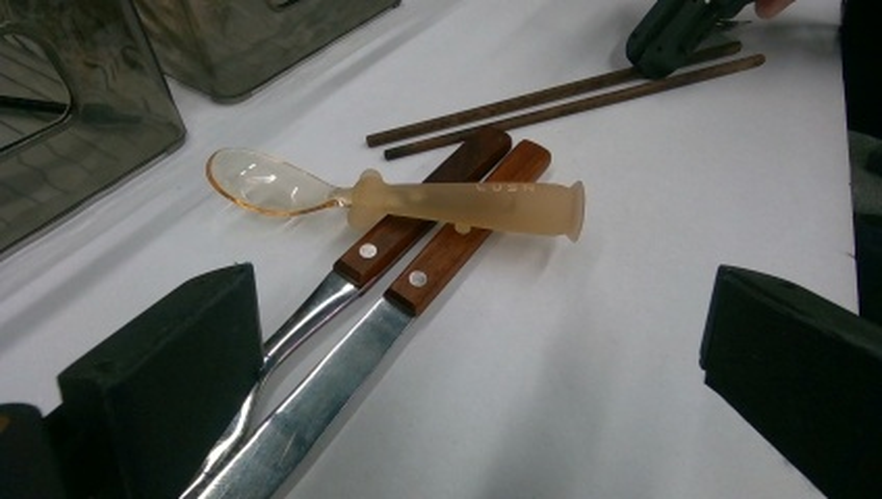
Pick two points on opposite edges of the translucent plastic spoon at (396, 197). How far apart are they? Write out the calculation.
Physical size ~ 12.6 cm
Endpoints: (209, 180), (582, 215)
Size in the image = sqrt((582 - 209)**2 + (215 - 180)**2) = 375 px
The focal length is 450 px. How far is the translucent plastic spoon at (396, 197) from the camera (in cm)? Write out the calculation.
Distance from the camera = focal length * physical size / size in the image = 450 * 12.6 / 375 = 15.1 cm
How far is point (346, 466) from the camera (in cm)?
11.7
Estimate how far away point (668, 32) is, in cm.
24.1
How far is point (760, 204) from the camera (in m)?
0.194
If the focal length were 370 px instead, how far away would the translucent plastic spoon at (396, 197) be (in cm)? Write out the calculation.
Distance from the camera = focal length * physical size / size in the image = 370 * 12.6 / 375 = 12.4 cm
